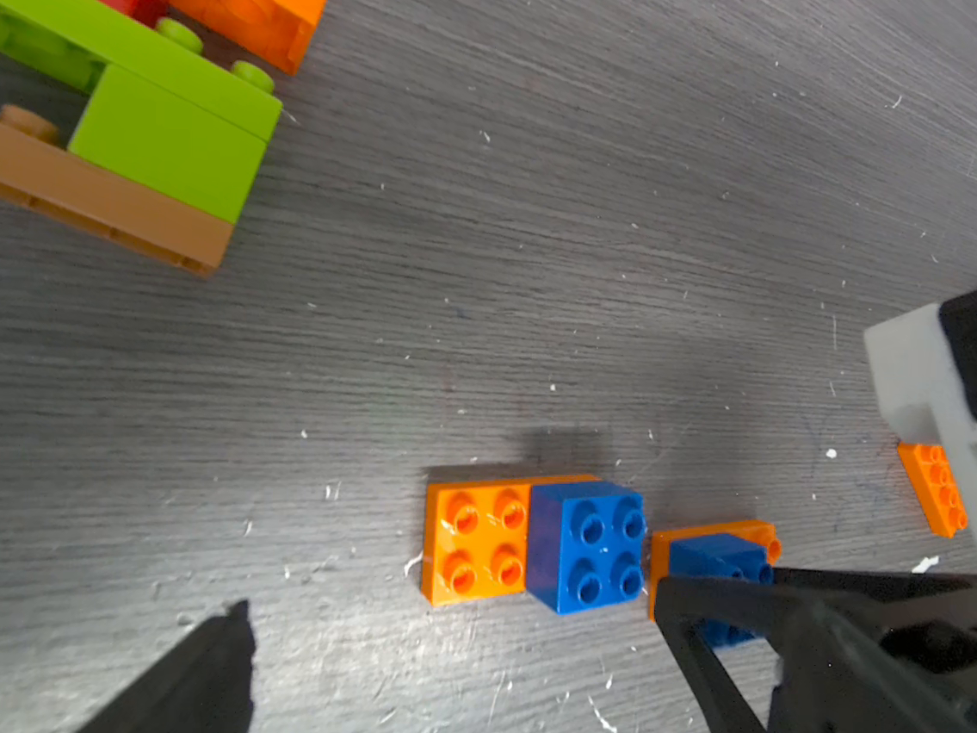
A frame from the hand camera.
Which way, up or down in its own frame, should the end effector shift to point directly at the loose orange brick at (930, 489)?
down
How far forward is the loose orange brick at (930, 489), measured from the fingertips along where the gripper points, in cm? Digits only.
18.3
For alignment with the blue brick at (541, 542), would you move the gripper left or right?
right
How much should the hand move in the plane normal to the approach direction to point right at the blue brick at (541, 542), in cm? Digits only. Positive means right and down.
(1.1, 4.8)
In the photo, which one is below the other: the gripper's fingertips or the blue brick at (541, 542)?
the gripper's fingertips
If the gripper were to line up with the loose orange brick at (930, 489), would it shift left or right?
right
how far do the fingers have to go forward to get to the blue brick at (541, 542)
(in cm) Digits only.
6.9
